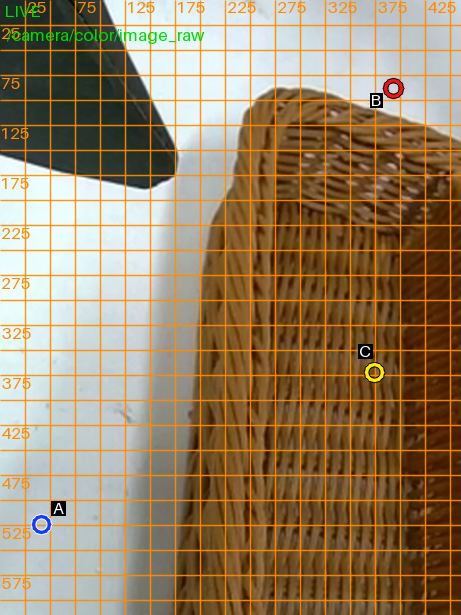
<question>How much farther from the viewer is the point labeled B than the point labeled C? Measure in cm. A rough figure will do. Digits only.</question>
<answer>12</answer>
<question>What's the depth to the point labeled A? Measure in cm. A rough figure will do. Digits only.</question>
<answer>26</answer>
